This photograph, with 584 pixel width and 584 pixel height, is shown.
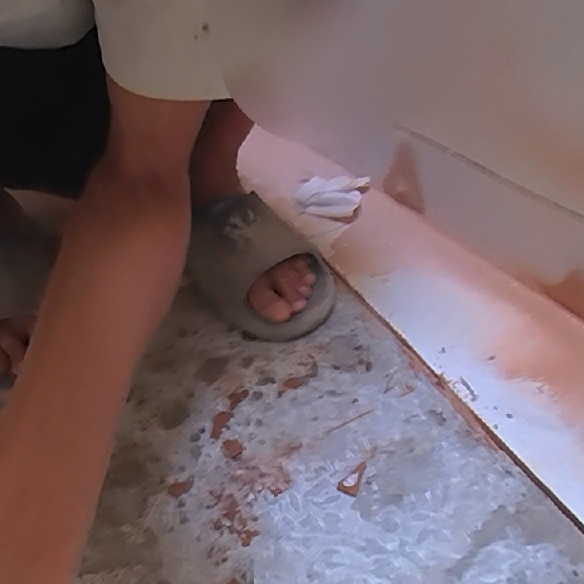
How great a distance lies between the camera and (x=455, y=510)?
379 mm

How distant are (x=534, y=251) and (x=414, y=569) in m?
0.330

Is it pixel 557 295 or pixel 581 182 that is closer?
pixel 581 182

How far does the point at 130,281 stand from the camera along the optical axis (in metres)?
0.320

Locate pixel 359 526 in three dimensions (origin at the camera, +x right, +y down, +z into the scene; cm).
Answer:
(4.9, 17.0, 37.4)

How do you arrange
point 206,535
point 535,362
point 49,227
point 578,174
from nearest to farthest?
point 206,535 → point 578,174 → point 535,362 → point 49,227

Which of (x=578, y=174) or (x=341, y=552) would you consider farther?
(x=578, y=174)

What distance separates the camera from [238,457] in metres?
0.420

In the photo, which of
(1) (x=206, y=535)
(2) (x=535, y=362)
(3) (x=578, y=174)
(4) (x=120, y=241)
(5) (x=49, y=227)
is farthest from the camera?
(5) (x=49, y=227)

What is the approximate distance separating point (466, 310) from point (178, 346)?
29.6 centimetres

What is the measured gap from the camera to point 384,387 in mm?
464

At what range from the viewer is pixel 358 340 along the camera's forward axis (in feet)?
1.685

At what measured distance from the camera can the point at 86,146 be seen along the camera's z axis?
19.28 inches

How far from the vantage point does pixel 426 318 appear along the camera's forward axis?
0.517 metres

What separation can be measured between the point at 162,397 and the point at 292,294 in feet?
0.527

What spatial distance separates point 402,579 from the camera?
34.6 centimetres

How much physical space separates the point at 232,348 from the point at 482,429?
239mm

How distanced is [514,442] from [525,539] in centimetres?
7.4

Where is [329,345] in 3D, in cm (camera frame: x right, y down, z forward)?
(3.7, 5.3, 51.0)

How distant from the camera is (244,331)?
0.523m

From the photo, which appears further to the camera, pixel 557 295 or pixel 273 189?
pixel 273 189

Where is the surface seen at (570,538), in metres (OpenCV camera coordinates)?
(0.194, 0.172, 0.359)

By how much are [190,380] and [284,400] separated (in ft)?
0.308
